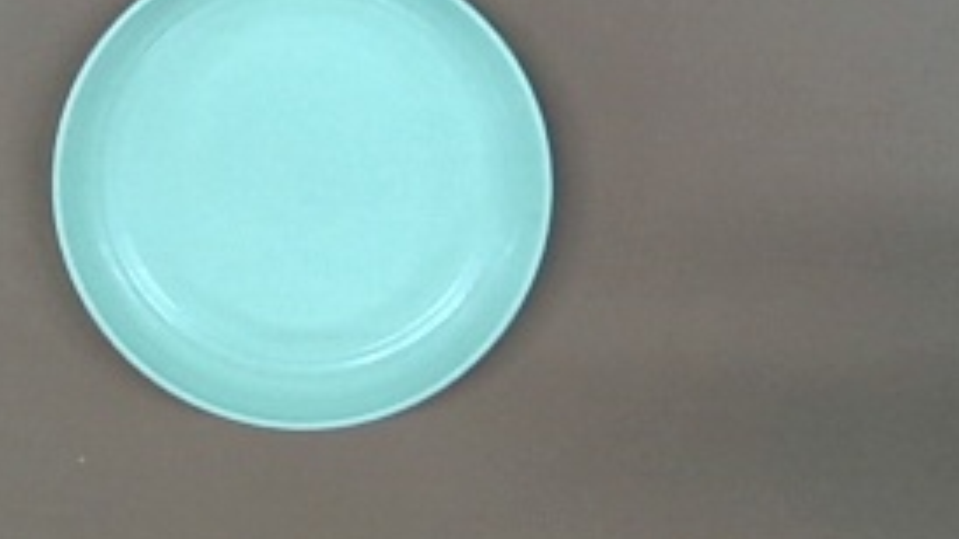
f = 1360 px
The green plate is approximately 0.20 meters in width.
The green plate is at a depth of 0.56 meters.
